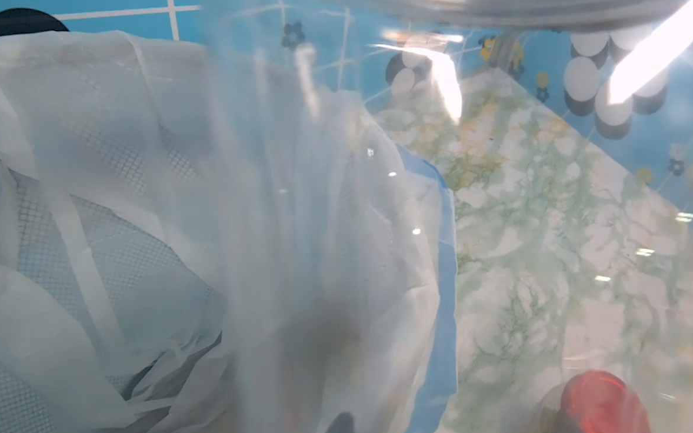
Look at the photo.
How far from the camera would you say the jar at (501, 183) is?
~17.6 inches

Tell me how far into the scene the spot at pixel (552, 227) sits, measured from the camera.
~16.9 inches

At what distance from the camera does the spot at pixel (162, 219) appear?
~12.1 inches

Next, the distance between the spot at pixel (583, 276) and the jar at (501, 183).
~5.5 inches

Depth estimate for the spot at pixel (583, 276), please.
~16.0 inches

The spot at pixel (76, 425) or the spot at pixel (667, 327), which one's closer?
the spot at pixel (76, 425)

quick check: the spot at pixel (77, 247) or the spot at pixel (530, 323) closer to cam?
the spot at pixel (77, 247)

